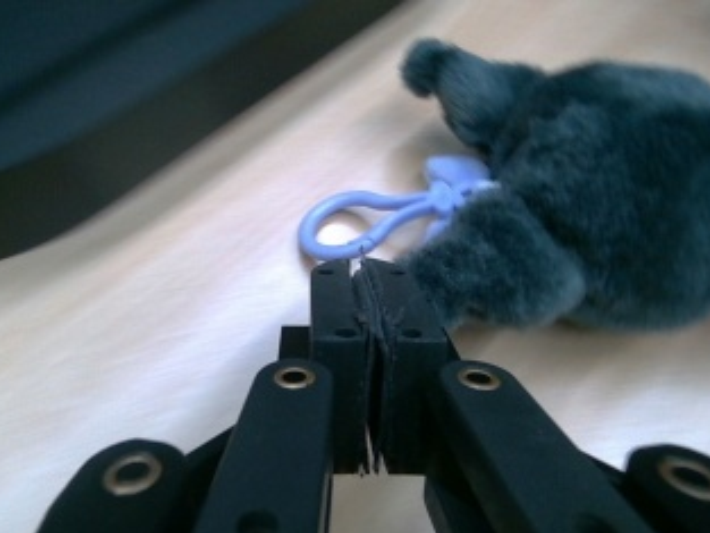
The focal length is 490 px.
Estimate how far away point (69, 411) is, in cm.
11.8
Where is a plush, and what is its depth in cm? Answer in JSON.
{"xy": [624, 232], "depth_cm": 10.6}
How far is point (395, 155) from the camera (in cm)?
16.3
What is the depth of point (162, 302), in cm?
13.4
